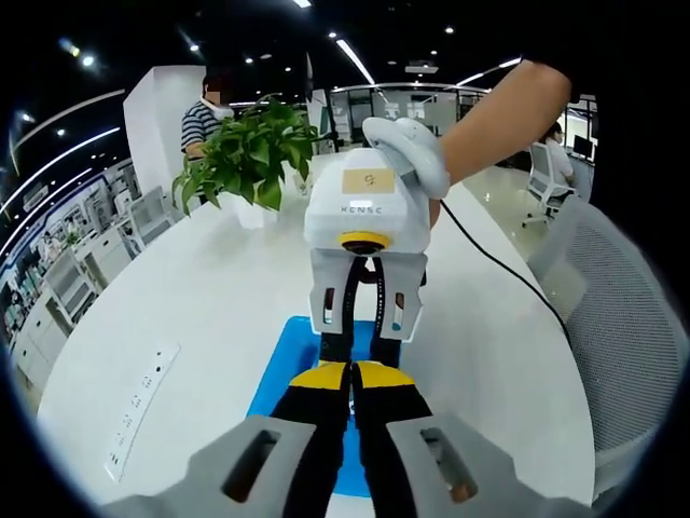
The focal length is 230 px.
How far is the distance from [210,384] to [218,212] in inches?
29.93

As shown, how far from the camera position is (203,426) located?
169 millimetres

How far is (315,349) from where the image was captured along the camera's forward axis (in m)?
0.26

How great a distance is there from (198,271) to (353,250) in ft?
1.56

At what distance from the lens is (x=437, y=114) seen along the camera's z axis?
4.85m

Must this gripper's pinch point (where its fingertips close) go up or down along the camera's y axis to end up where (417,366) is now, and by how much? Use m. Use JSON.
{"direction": "down", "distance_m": 0.059}

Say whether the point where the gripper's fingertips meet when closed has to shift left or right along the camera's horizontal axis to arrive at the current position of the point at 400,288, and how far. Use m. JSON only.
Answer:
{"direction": "right", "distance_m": 0.032}

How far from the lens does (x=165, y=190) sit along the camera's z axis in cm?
208.6

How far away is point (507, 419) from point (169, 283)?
65.9 cm

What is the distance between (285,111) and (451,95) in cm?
631.5

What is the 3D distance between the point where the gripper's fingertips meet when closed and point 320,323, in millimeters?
56

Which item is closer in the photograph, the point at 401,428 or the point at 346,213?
the point at 401,428

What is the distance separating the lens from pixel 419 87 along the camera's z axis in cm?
454.5

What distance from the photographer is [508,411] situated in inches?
6.03

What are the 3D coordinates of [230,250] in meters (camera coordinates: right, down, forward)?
(-0.292, -0.023, 0.502)

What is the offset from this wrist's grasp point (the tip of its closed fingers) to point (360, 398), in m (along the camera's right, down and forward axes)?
(0.000, -0.007, -0.041)

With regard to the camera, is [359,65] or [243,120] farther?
[359,65]

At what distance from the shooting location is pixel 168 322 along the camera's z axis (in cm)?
31.3

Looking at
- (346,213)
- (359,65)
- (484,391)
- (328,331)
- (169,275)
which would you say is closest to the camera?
(346,213)

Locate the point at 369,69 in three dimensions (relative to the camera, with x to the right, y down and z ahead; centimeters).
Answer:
(46.6, -464.2, 411.7)

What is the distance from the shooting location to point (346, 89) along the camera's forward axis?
487.9 cm

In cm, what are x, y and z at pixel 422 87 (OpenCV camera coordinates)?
(189.5, -453.4, 453.5)

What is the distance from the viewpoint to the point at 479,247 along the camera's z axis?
0.39 metres

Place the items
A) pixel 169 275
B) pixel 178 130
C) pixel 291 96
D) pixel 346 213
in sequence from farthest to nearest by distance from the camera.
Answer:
pixel 291 96, pixel 178 130, pixel 169 275, pixel 346 213

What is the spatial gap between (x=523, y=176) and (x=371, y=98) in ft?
14.04

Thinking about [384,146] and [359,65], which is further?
[359,65]

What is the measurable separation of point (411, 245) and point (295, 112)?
53.5 cm
